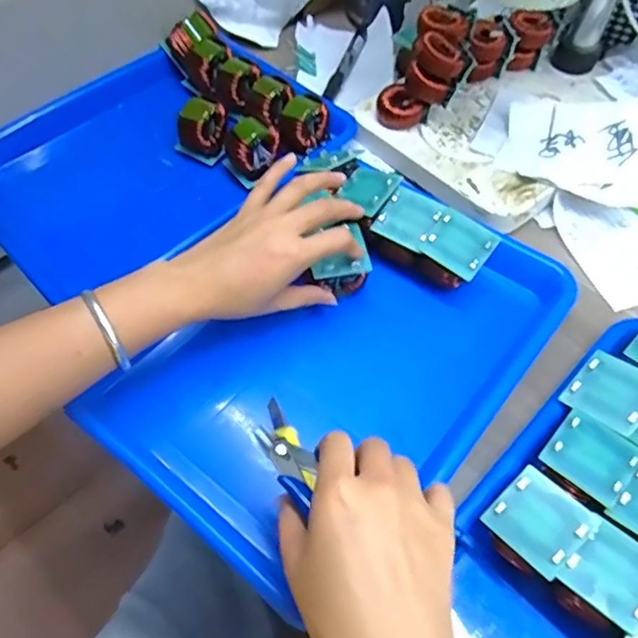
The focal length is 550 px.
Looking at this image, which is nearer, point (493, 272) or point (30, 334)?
point (30, 334)

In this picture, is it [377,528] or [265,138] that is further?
[265,138]

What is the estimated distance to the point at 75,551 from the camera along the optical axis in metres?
1.037

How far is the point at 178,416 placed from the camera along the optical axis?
15.22 inches

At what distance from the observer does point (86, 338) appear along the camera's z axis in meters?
0.326

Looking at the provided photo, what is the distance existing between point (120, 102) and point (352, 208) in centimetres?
32.2

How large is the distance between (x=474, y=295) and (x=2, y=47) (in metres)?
0.503

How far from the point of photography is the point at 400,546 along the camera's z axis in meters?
0.237

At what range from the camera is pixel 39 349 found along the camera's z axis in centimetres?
31.4

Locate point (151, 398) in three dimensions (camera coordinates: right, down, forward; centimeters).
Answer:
(-12.3, 5.8, 39.2)

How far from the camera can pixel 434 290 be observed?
1.487 feet

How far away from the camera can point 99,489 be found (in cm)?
107.3

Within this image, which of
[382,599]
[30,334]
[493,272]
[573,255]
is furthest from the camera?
[573,255]

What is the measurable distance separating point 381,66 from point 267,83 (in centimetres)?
18.4

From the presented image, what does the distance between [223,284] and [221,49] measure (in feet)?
1.100

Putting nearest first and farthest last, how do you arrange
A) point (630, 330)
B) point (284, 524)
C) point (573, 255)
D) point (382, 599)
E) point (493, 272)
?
1. point (382, 599)
2. point (284, 524)
3. point (630, 330)
4. point (493, 272)
5. point (573, 255)

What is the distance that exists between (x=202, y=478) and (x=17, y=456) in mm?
968

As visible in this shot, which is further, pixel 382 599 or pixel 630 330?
pixel 630 330

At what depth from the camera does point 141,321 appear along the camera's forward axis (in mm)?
351

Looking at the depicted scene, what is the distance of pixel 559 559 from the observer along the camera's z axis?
29.8 centimetres

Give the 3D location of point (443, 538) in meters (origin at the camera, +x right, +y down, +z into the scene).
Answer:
(0.056, 0.101, 0.249)

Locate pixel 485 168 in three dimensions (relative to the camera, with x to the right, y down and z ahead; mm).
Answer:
(149, -136, 517)

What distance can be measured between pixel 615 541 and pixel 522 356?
136 millimetres
